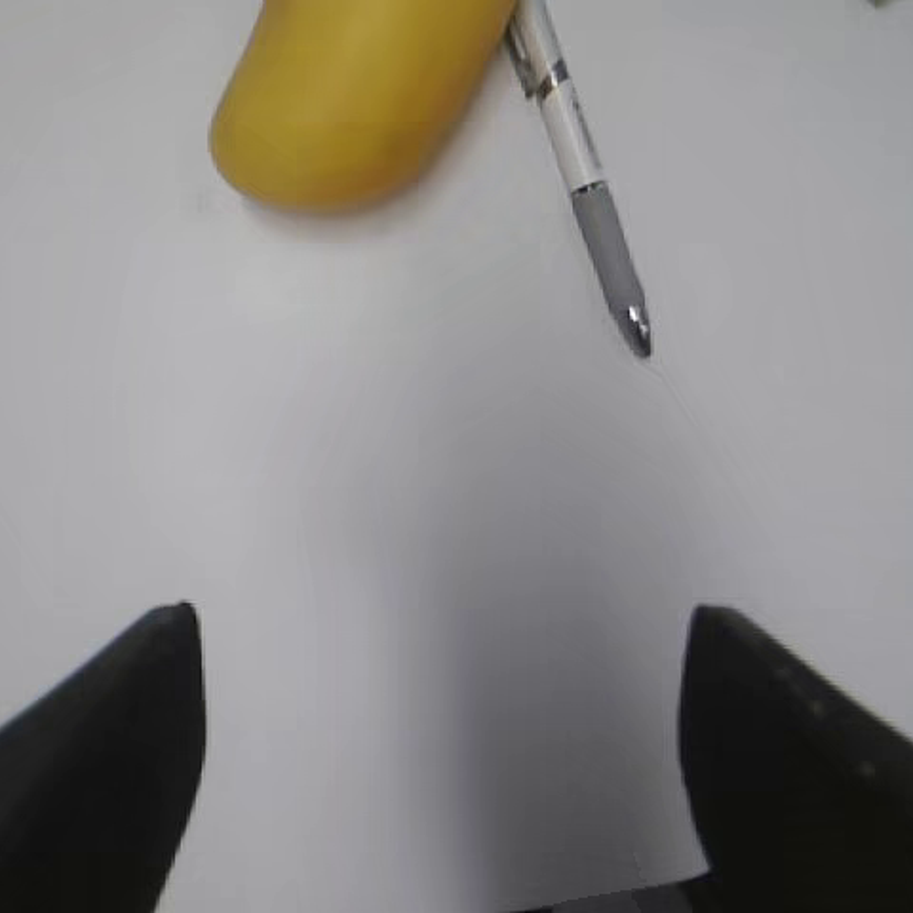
(1) What distance is the mango near (345,97) from the robot's fingertips?
A. 242 mm
B. 172 mm
Solution: B.
